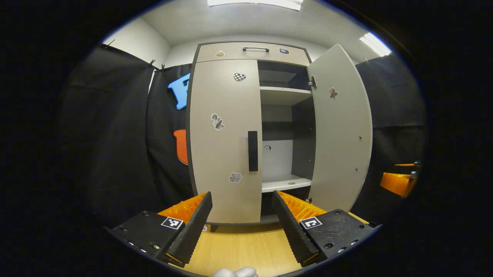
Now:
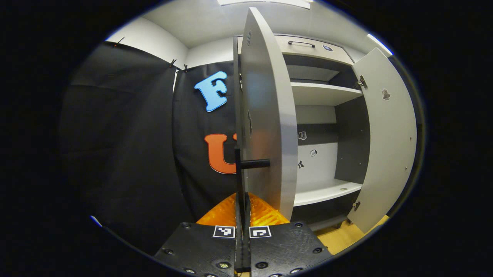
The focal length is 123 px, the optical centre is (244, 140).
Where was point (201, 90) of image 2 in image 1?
[173, 89]
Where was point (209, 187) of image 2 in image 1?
[177, 178]
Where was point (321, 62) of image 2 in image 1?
[274, 66]
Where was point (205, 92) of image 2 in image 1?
[176, 91]
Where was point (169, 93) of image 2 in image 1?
[145, 91]
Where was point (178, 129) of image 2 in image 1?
[152, 125]
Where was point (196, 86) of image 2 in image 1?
[169, 85]
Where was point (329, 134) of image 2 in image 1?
[284, 131]
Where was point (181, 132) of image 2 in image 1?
[154, 127]
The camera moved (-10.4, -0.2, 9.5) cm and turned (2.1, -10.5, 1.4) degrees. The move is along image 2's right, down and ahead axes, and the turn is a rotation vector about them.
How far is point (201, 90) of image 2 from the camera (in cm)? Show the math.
In image 1: (173, 89)
Lens distortion: too large to triangulate
Depth by eye ~ 77.0 cm
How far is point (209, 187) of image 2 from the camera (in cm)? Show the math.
In image 1: (177, 178)
Lens distortion: too large to triangulate
Depth by eye ~ 76.7 cm
